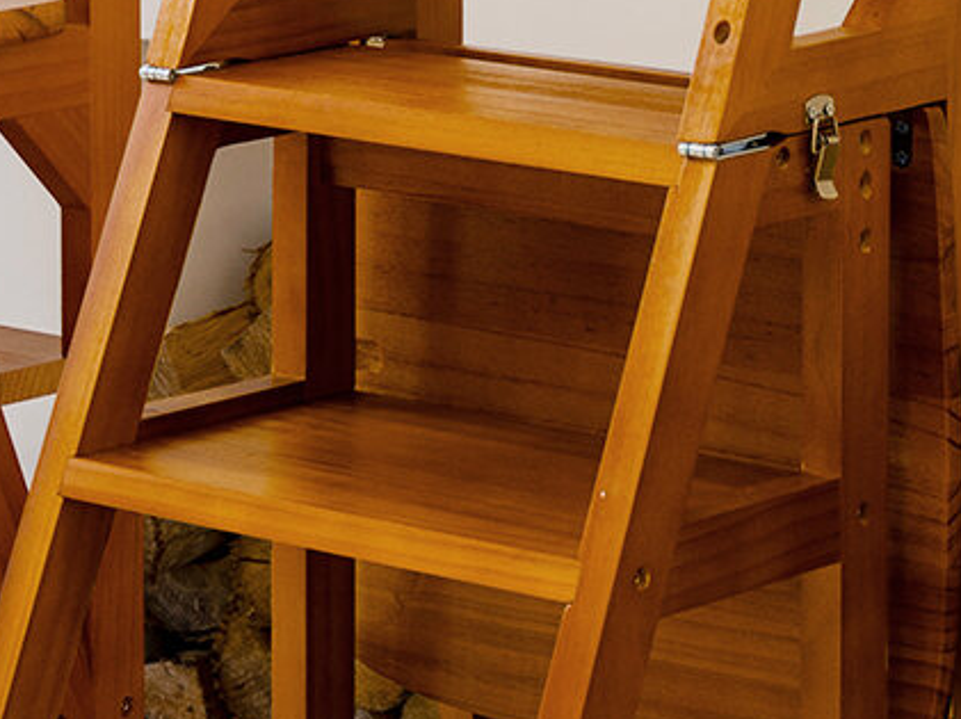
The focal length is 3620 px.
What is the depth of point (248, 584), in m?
2.645
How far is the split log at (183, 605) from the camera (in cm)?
267.0
